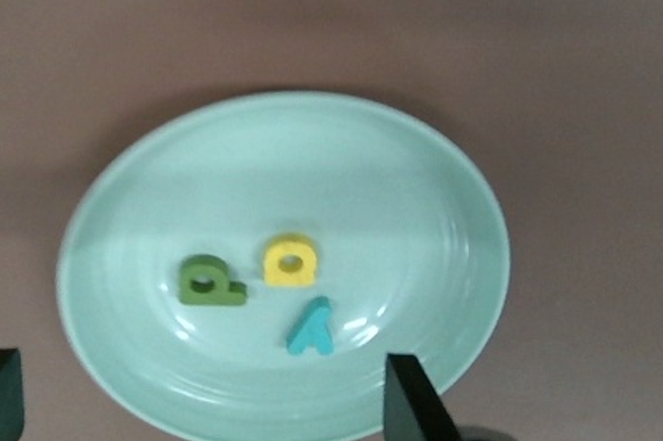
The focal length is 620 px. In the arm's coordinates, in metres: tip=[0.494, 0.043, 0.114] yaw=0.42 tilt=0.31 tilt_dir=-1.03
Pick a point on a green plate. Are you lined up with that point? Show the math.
Green plate: at (421, 172)
Spot straight below the gripper: (210, 172)
Gap right in the picture: about 0.091 m
Gap up in the picture: about -0.001 m
Picture right, in the arm's axes = (cos(yaw), sin(yaw)) = (cos(0.42), sin(0.42)) = (0.913, 0.408)
Picture up, in the arm's axes = (-sin(yaw), cos(yaw)) = (-0.408, 0.913)
Move = gap right * picture right + gap up * picture up = 0.091 * (0.913, 0.408) + (-0.001) * (-0.408, 0.913) = (0.083, 0.036) m
New position = tip + move = (0.494, 0.043) + (0.083, 0.036) = (0.577, 0.079) m
Length of the move = sqrt(0.083^2 + 0.036^2) = 0.090 m
Lined up (within 0.02 m)? 0.090 >= 0.02, so no
